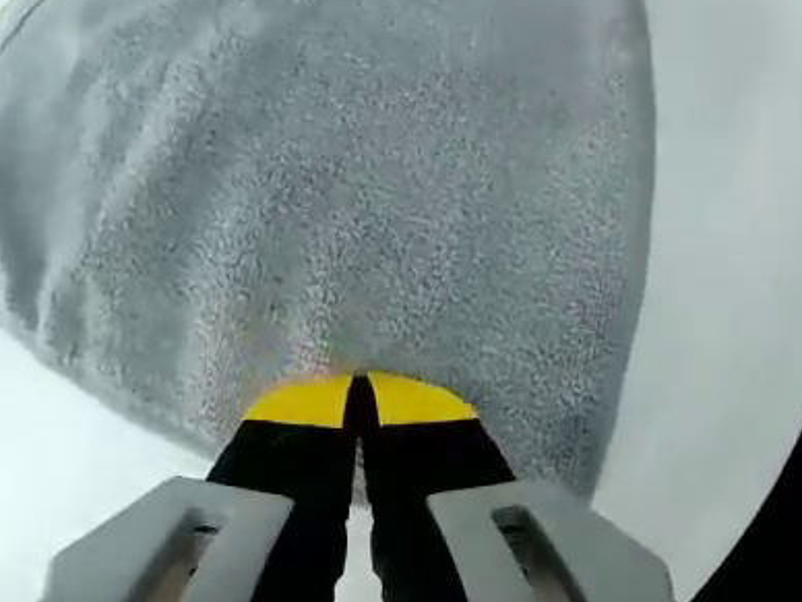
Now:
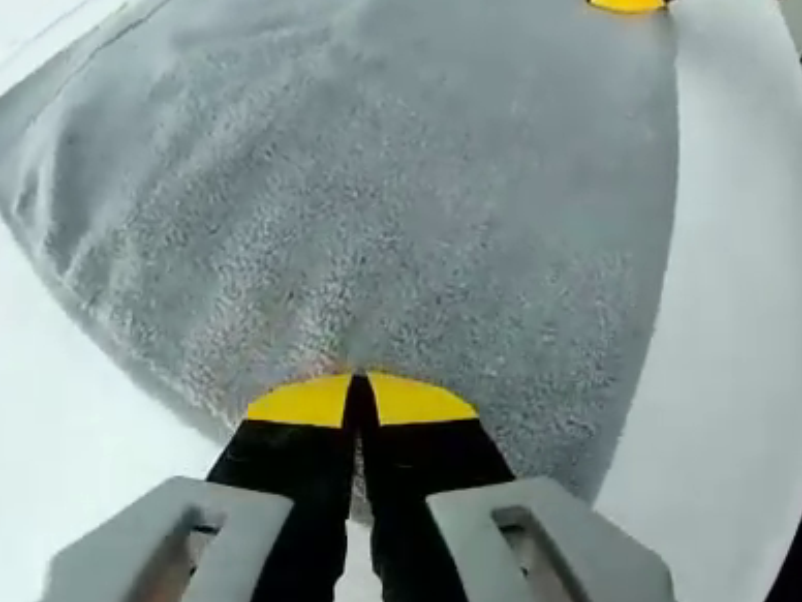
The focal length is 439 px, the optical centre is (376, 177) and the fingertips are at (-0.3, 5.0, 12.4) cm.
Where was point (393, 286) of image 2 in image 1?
[376, 277]
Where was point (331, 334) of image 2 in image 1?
[323, 342]
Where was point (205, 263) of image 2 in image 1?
[174, 288]
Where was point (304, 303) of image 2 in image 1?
[288, 312]
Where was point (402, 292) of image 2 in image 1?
[385, 283]
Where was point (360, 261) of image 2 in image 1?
[337, 256]
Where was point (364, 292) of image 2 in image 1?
[348, 292]
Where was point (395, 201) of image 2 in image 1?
[361, 177]
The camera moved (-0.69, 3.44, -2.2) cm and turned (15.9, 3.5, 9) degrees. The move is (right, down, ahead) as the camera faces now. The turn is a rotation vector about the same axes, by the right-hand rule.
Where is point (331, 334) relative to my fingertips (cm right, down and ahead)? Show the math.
In image 1: (323, 342)
Lens distortion: small
Corrected for the turn = (323, 342) rotated by (-15.9, -3.5, -9) degrees = (326, 514)
Parallax in y = 514 - 334 = 180 px
Pixels from centre = 514 - 177 = 337 px
Depth = (focal length * move down - pixels from centre * move ahead) / parallax = (439 * 3.44 - 337 * (-2.2)) / 180 = (1510.16 - (-741.4)) / 180 = 2251.56 / 180 = 12.5 cm
Right of the camera ≈ -1.3 cm
Down from the camera ≈ 4.7 cm
Offset = (right, down, depth) - fingertips = (-1.3, 4.7, 12.5) - (-0.3, 5.0, 12.4) = (-1.0, -0.3, 0.1) cm
Would closing now pinch that exact spot? yes
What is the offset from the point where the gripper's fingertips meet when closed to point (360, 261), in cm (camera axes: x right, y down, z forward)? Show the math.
In image 1: (337, 256)
Lens distortion: small
Corrected for the turn = (337, 256) rotated by (-15.9, -3.5, -9) degrees = (329, 401)
Parallax in y = 401 - 261 = 140 px
Pixels from centre = 401 - 177 = 224 px
Depth = (focal length * move down - pixels from centre * move ahead) / parallax = (439 * 3.44 - 224 * (-2.2)) / 140 = (1510.16 - (-492.8)) / 140 = 2002.96 / 140 = 14.3 cm
Right of the camera = (x - centre x) * depth / focal length = (360 - 376) * 14.3 / 439 = -0.5 cm
Down from the camera = (y - centre y) * depth / focal length = (261 - 177) * 14.3 / 439 = 2.7 cm
Offset = (right, down, depth) - fingertips = (-0.5, 2.7, 14.3) - (-0.3, 5.0, 12.4) = (-0.2, -2.3, 1.9) cm
Would closing now pinch that exact spot? no
